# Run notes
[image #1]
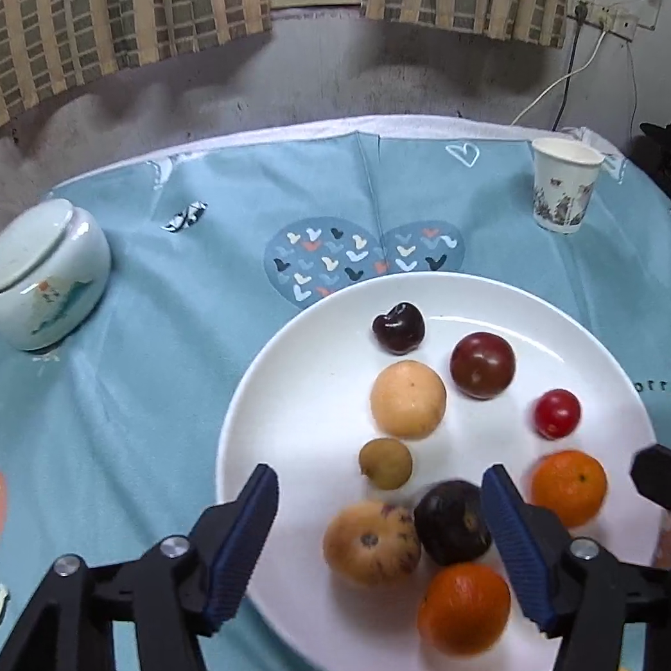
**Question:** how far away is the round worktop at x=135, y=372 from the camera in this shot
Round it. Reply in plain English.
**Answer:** It's 24 centimetres away.

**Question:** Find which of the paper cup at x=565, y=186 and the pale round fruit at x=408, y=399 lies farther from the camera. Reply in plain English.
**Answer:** Farther: the paper cup

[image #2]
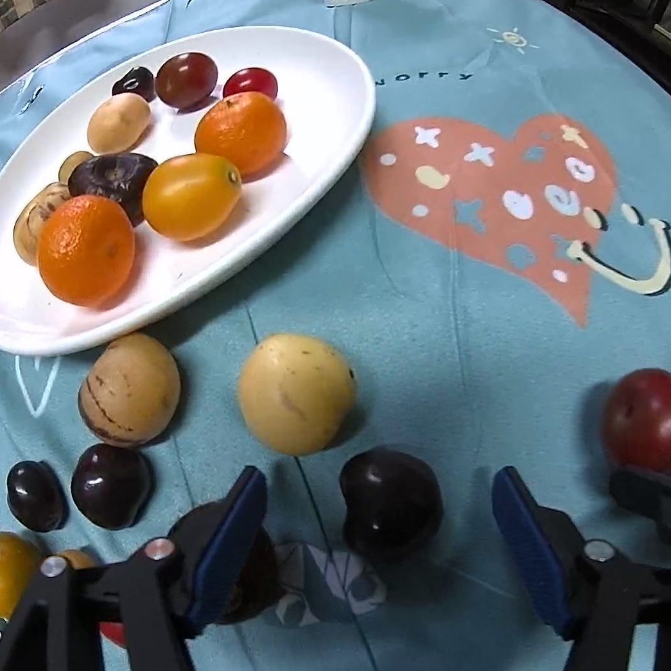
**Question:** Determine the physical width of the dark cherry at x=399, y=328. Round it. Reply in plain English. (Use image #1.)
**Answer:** The dark cherry at x=399, y=328: about 3 centimetres.

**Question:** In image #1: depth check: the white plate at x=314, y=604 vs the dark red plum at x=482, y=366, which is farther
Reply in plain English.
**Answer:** The dark red plum, it's more distant.

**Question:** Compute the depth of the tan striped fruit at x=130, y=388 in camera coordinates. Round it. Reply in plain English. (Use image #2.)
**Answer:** 11 centimetres from the camera.

